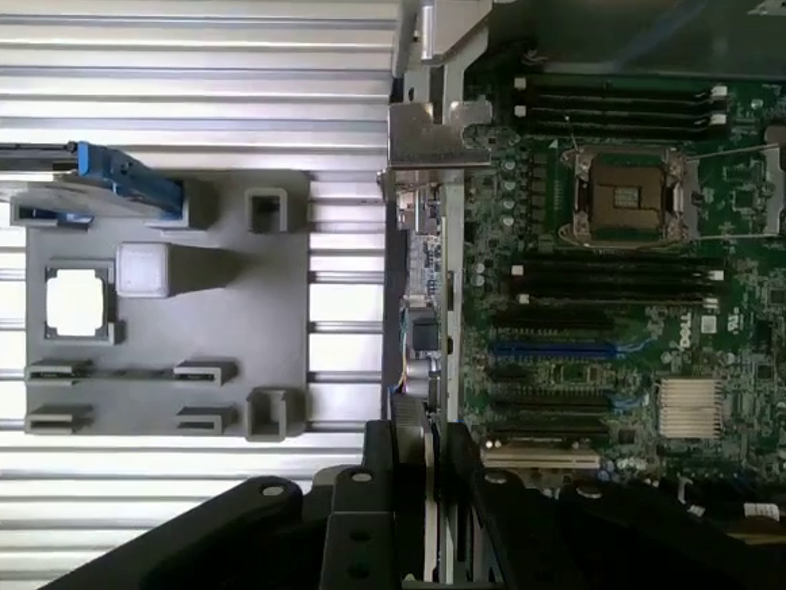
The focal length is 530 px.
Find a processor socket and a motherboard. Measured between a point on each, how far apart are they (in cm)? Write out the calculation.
Processor socket: pixel (628, 206), depth: about 39.7 cm
Motherboard: pixel (637, 322), depth: about 40.1 cm
Gap across the image: about 8.8 cm
Depth gap = 40.1 - 39.7 = 0.4 cm
Total distance = sqrt(gap across the image^2 + depth gap^2) = sqrt(8.8^2 + 0.4^2) = 8.8 cm
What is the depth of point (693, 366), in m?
0.401
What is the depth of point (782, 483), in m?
0.403
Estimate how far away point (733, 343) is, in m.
0.401
